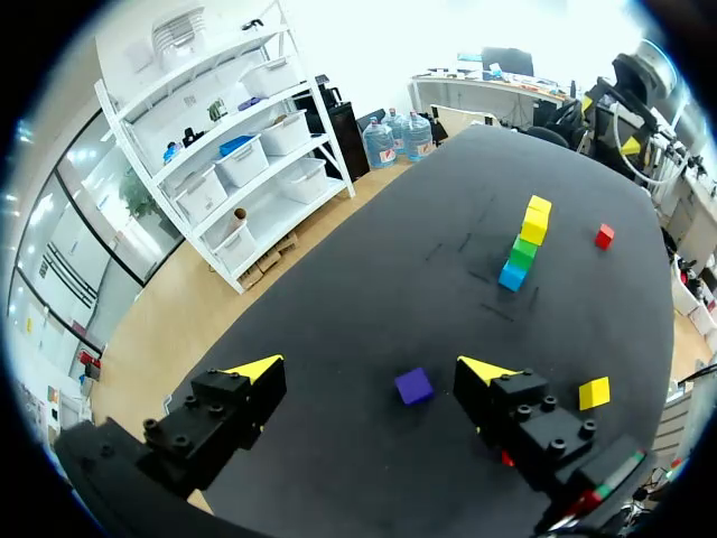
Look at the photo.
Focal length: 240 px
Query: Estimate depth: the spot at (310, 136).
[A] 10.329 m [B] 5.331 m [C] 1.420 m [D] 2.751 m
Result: [C] 1.420 m
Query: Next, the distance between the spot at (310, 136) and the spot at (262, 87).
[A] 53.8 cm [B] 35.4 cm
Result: [A] 53.8 cm
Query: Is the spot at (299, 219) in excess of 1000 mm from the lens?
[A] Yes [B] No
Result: [A] Yes
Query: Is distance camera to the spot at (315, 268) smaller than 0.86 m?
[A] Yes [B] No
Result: [A] Yes
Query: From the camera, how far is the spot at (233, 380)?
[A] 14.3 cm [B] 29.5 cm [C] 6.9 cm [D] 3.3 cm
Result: [C] 6.9 cm
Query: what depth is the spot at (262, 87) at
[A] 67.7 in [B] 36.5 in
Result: [B] 36.5 in
